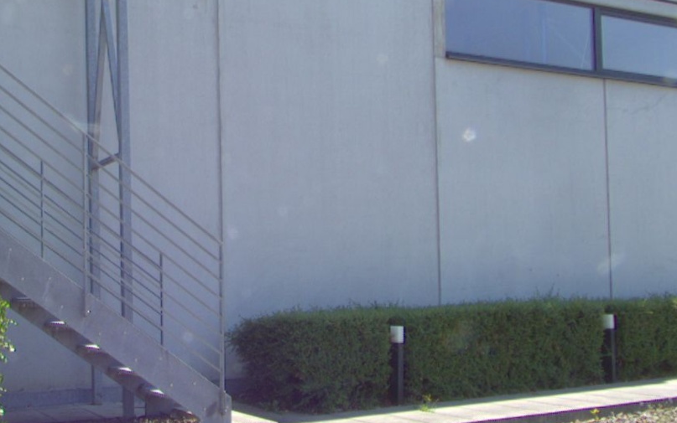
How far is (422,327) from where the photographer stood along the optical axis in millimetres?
8178

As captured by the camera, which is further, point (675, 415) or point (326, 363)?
point (675, 415)

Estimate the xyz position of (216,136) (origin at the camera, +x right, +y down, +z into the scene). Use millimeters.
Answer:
(-1255, -744, 8404)

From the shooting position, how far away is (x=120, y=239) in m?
6.54

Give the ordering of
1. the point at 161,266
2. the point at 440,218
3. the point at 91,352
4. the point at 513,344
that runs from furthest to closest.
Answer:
the point at 440,218 → the point at 513,344 → the point at 161,266 → the point at 91,352

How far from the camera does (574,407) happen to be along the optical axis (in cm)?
822

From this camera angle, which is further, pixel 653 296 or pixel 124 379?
pixel 653 296

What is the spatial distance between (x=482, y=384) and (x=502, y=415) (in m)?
0.94

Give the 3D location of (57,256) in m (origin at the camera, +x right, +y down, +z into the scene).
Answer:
(-2.15, 0.33, 6.08)

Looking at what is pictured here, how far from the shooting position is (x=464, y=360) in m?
8.49

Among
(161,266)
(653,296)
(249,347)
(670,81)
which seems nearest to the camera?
(161,266)

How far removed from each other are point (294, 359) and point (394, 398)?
1.27m

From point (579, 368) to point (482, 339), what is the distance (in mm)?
1429

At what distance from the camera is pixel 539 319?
9.09 m

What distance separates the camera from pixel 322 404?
7748 millimetres

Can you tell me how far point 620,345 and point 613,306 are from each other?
46 centimetres

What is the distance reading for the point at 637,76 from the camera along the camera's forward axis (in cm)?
1484

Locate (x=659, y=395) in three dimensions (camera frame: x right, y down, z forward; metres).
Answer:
(3.15, 1.81, 9.09)

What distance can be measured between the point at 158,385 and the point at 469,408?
372cm

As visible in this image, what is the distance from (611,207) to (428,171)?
3080 mm

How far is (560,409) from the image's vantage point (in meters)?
8.15

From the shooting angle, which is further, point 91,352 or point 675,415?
point 675,415

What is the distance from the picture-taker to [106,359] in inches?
231
